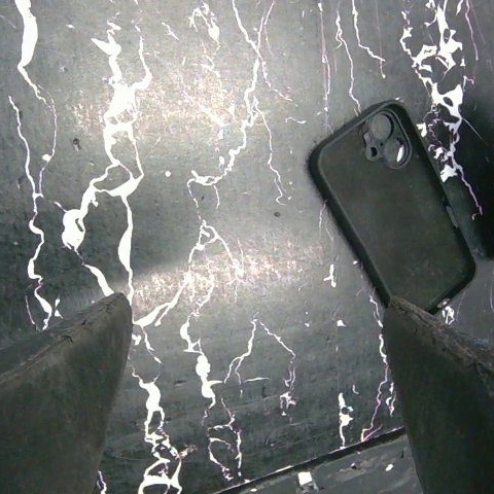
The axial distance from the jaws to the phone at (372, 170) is 14.6cm.
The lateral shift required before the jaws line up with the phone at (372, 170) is 7.4cm to the right.
